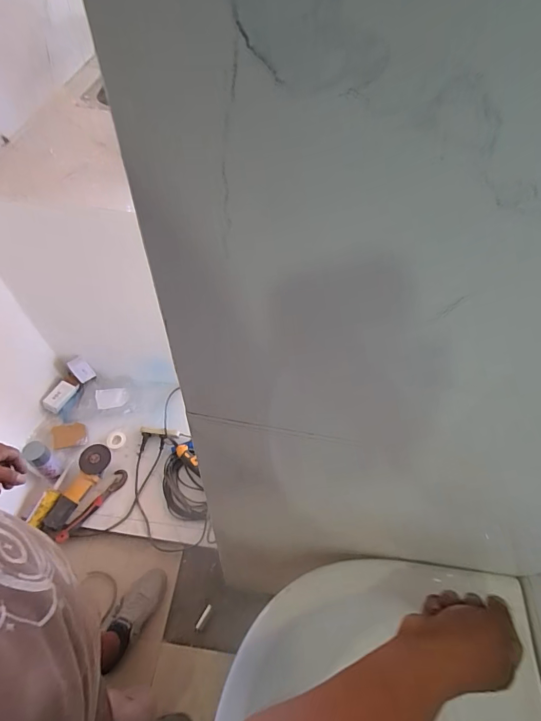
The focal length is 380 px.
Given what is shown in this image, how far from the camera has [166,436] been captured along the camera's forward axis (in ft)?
4.51

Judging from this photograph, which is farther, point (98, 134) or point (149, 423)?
point (149, 423)

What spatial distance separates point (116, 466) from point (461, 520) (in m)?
1.17

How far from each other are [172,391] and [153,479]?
336 millimetres

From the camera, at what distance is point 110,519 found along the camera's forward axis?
4.078ft

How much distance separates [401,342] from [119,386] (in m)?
1.29

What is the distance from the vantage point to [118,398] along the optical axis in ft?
4.81

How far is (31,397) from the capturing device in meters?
1.40

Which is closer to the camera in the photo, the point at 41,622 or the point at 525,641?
the point at 41,622

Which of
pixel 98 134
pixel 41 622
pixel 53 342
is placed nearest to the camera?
pixel 41 622

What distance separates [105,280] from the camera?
1.27 m

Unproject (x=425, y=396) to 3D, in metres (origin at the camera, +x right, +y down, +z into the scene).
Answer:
(0.207, 0.048, 0.505)

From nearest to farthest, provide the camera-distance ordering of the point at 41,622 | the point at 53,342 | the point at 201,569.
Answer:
the point at 41,622
the point at 201,569
the point at 53,342

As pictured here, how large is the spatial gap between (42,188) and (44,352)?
1.855 ft

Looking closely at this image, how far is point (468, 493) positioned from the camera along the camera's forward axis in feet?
1.66

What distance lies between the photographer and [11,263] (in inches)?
45.62

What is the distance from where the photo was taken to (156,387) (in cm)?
151.6

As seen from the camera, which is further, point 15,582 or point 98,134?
point 98,134

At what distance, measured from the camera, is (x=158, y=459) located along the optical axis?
53.27 inches

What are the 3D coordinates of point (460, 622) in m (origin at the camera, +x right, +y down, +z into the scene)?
(0.166, 0.229, 0.331)

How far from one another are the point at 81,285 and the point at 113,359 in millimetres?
317

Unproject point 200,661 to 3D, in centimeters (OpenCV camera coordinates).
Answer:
(-20.1, 86.5, 108.6)

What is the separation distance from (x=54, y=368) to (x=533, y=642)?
1.53 meters
